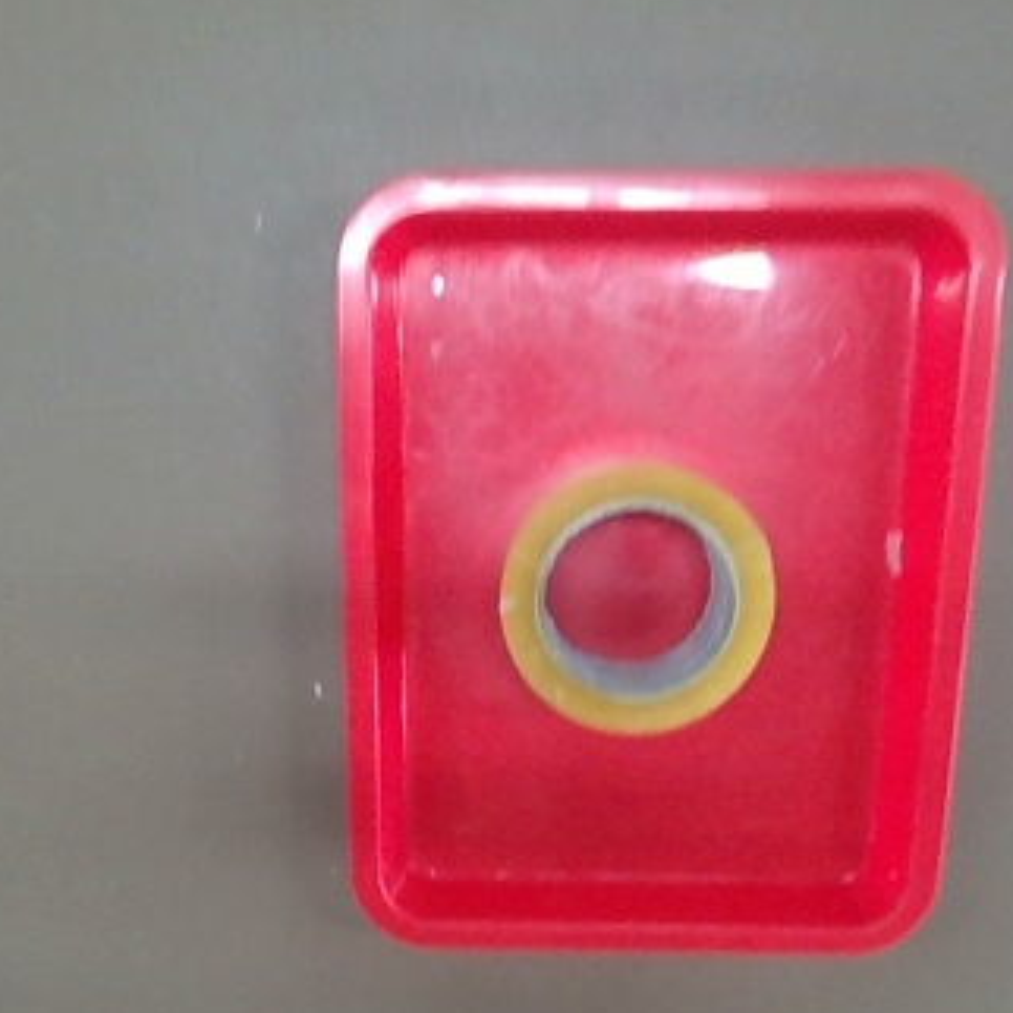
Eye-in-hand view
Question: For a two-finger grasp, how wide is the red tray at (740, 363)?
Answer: 260 millimetres.

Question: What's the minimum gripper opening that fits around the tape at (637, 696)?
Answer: 110 millimetres.

